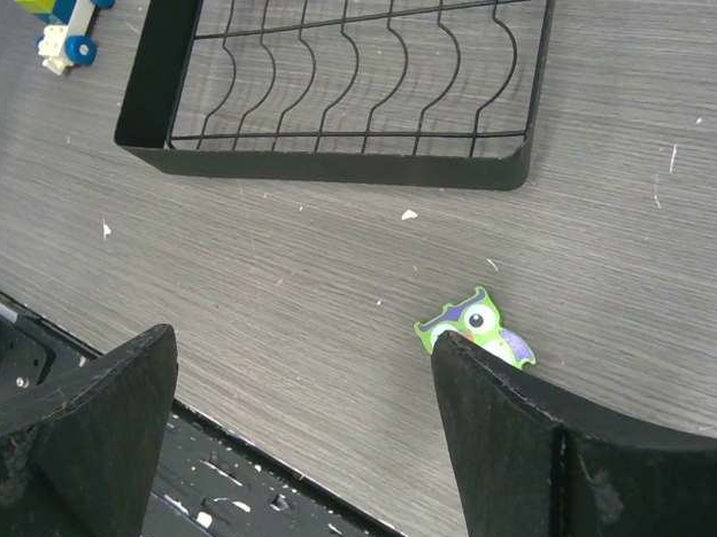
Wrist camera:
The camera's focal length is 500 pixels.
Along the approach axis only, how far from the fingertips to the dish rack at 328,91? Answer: Around 0.263 m to go.
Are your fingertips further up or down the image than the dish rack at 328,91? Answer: In the image, the fingertips appear further down.
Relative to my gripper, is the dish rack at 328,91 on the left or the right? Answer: Right, that's it.
